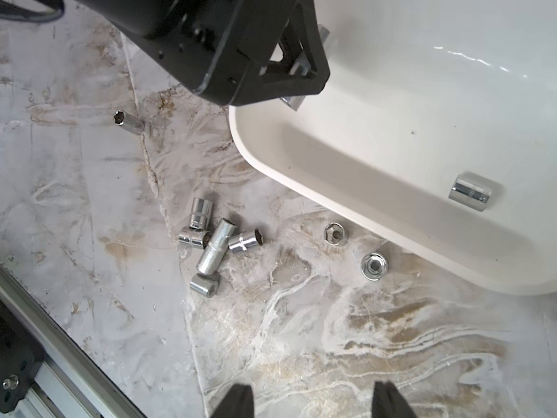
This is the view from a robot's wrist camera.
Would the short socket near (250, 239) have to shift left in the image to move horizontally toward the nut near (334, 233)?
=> no
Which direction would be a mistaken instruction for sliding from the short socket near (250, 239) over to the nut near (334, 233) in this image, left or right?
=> left
